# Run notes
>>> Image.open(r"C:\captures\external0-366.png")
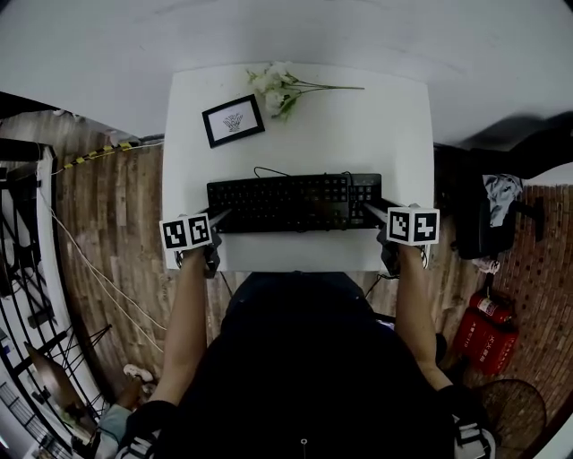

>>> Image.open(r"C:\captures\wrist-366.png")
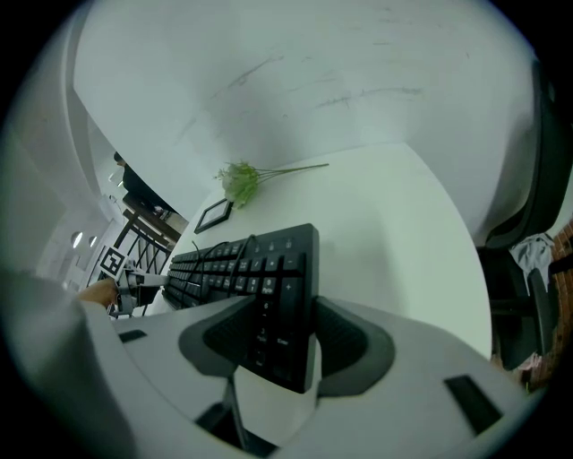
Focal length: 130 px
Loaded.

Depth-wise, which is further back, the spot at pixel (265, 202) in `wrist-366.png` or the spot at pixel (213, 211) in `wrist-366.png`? The spot at pixel (213, 211) in `wrist-366.png`
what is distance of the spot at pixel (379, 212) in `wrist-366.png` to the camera 19.4 cm
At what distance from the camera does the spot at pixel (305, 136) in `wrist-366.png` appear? 33.9 cm
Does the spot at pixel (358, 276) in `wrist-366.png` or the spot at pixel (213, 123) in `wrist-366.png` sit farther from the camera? The spot at pixel (213, 123) in `wrist-366.png`
